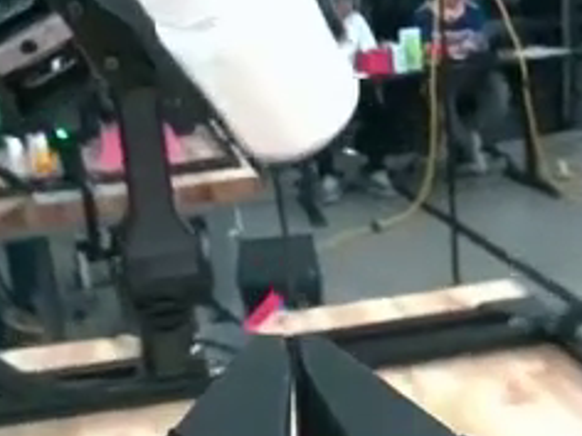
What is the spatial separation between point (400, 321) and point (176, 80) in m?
0.63

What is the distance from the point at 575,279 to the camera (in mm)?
3465

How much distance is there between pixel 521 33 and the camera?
5206mm

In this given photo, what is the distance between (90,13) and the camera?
26.1cm

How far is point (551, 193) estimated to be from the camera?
15.990 ft

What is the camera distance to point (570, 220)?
431.9cm

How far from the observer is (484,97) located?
519.0 centimetres

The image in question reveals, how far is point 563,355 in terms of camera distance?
0.77 metres

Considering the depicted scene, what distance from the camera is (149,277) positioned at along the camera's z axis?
2.303 feet

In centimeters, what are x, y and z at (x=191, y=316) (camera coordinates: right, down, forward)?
(-9.4, 9.2, 74.1)

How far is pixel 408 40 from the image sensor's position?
4599 mm

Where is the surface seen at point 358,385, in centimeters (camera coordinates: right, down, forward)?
(0.7, 1.8, 8.8)

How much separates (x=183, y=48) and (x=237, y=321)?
0.67 m

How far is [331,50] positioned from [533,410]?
54.0 cm

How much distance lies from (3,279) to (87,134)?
1.379ft

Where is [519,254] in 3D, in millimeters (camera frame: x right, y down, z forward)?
(1053, 175, 3817)
